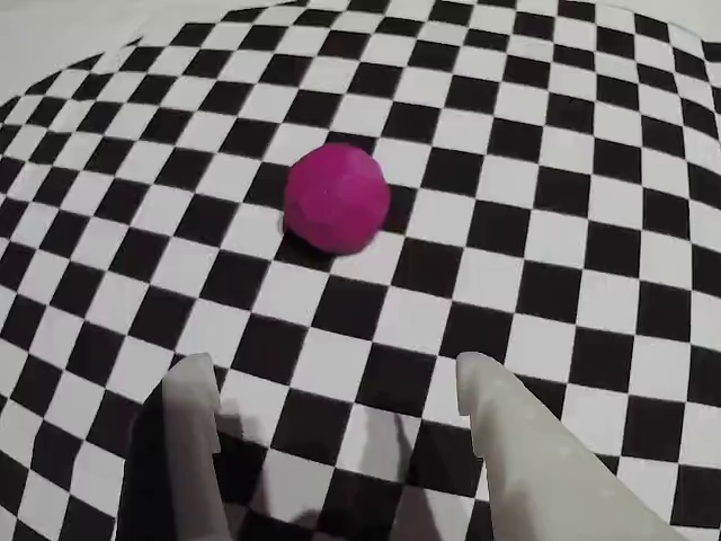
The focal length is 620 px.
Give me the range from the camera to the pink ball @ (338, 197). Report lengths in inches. 7.1in
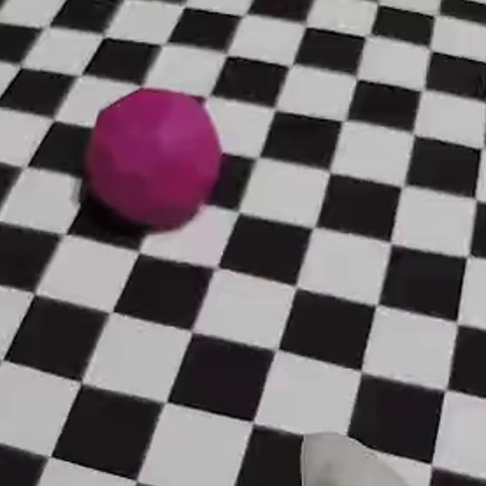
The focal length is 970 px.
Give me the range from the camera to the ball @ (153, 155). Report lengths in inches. 8.8in
